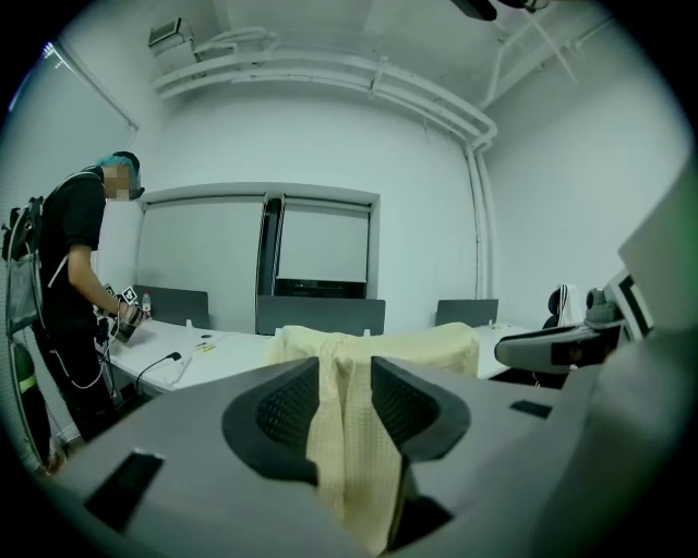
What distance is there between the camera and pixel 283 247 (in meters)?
1.16

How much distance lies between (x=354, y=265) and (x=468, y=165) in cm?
170.7

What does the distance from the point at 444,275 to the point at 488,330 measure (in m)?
0.62

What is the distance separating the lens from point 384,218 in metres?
1.13

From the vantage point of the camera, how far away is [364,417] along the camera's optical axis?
0.14 meters

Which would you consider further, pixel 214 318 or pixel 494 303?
pixel 494 303

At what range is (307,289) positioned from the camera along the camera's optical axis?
122.1 centimetres

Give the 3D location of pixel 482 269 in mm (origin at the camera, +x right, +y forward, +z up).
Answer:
(1240, 1289, 77)

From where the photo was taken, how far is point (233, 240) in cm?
104.5

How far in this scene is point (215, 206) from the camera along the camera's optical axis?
100.7 centimetres

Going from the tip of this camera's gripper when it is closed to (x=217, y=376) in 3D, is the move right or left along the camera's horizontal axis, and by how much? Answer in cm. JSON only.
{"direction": "left", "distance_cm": 48.7}

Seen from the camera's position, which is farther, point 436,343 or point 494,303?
point 494,303

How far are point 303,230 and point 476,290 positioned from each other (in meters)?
1.63

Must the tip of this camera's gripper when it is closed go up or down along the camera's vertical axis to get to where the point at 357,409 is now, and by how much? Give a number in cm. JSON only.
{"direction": "down", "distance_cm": 8.1}

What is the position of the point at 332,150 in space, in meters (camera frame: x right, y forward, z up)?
(-0.129, 1.065, 0.966)

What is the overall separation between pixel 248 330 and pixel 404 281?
3.904 feet

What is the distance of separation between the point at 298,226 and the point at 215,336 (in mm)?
935

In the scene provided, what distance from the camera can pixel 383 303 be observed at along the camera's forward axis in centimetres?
104.3

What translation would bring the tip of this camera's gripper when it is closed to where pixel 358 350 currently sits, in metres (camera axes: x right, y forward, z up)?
(0.001, 0.053, -0.022)

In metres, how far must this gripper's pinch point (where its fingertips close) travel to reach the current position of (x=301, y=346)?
0.09

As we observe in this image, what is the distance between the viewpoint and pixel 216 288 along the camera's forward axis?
39.87 inches

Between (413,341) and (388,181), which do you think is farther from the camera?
(388,181)

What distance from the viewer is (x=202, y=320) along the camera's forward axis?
32.89 inches

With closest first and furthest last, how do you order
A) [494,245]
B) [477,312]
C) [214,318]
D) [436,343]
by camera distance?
[436,343], [214,318], [477,312], [494,245]

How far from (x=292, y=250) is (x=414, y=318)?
104.8 centimetres

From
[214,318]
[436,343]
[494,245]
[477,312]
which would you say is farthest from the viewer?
[494,245]

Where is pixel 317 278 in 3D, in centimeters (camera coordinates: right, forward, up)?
(-23.4, 122.0, -0.4)
